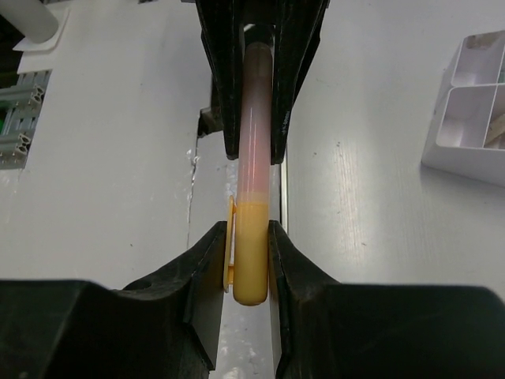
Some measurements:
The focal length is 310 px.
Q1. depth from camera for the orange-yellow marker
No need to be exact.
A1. 13 centimetres

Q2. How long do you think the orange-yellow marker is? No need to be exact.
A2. 11 centimetres

